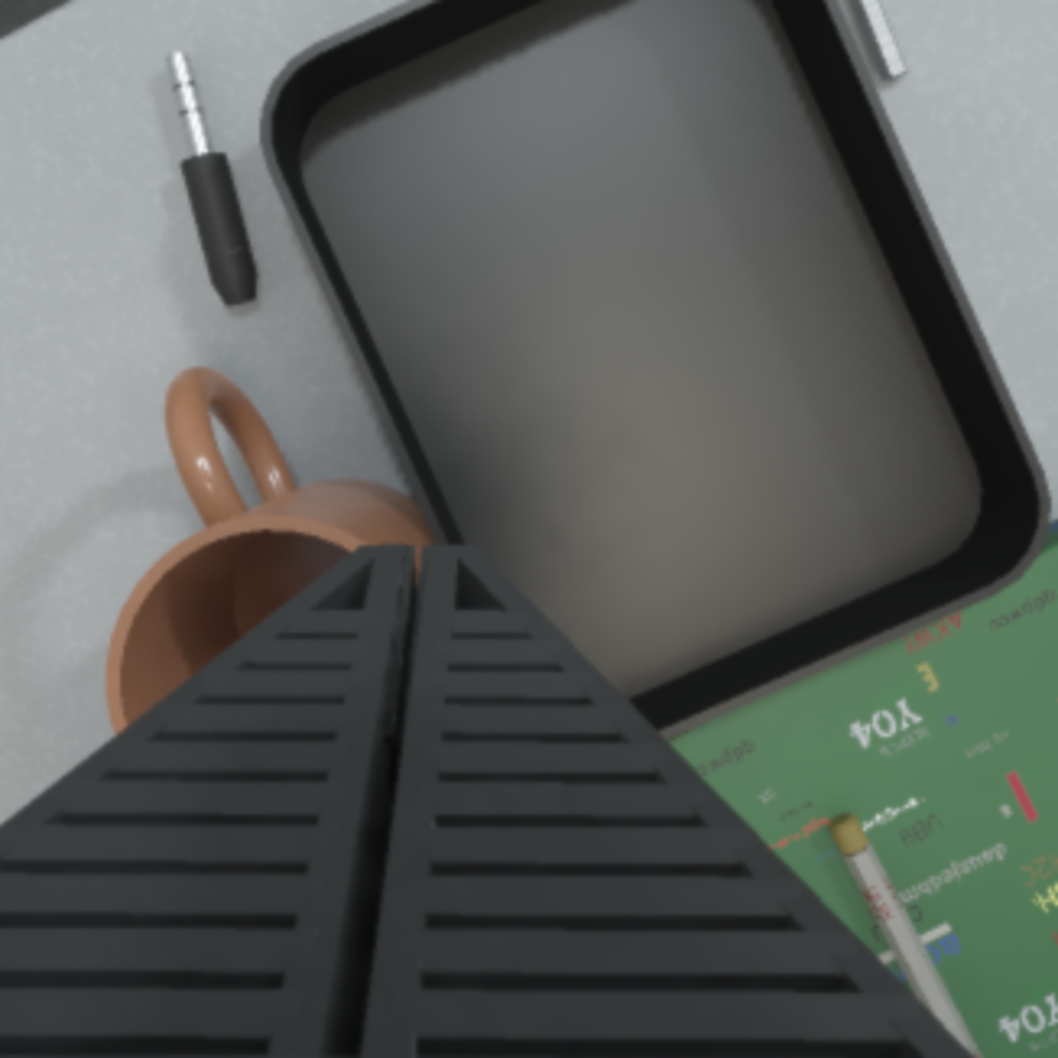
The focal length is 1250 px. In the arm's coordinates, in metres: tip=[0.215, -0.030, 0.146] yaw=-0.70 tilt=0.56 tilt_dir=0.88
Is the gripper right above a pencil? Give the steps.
Pencil: pixel (897, 926)
Where the gripper would land: (489, 463)
Error right in the picture ≈ 0.108 m
Error up in the picture ≈ -0.121 m
Picture right, in the arm's axes = (cos(yaw), sin(yaw)) = (cos(-0.70), sin(-0.70)) = (0.765, -0.644)
Picture up, in the arm's axes = (-sin(yaw), cos(yaw)) = (0.644, 0.765)
Move = error right × picture right + error up × picture up = 0.108 × (0.765, -0.644) + (-0.121) × (0.644, 0.765) = (0.005, -0.162) m
Target = tip + move = (0.215, -0.030) + (0.005, -0.162) = (0.220, -0.192) m
Distance to move = √(0.005² + (-0.162)²) = 0.162 m
Lined up (within 0.02 m)? 0.162 ≥ 0.02, so no
